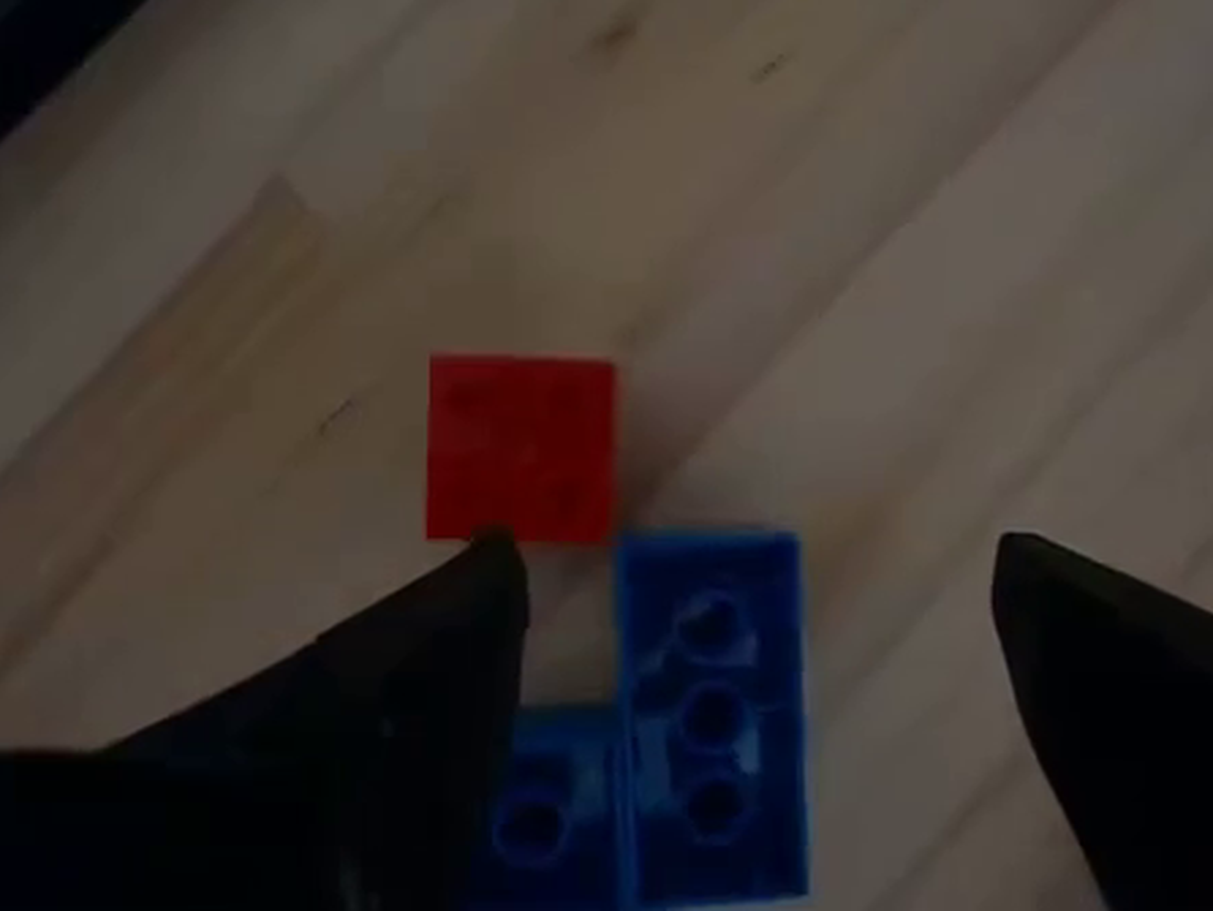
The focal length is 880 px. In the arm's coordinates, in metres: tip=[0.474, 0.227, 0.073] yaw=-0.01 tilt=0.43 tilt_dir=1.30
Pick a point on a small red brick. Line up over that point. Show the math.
Small red brick: at (520, 444)
Where the gripper would land: (727, 557)
Offset right in the picture ≈ -0.035 m
Offset up in the picture ≈ 0.020 m
Picture right, in the arm's axes = (cos(yaw), sin(yaw)) = (cos(-0.01), sin(-0.01)) = (1.000, -0.010)
Picture up, in the arm's axes = (-sin(yaw), cos(yaw)) = (0.010, 1.000)
Move = offset right · picture right + offset up · picture up = -0.035 · (1.000, -0.010) + 0.020 · (0.010, 1.000) = (-0.035, 0.020) m
Goal = tip + move = (0.474, 0.227) + (-0.035, 0.020) = (0.439, 0.247) m
Length of the move = √((-0.035)² + 0.020²) = 0.040 m
Lined up already (within 0.02 m)? 0.040 ≥ 0.02, so no
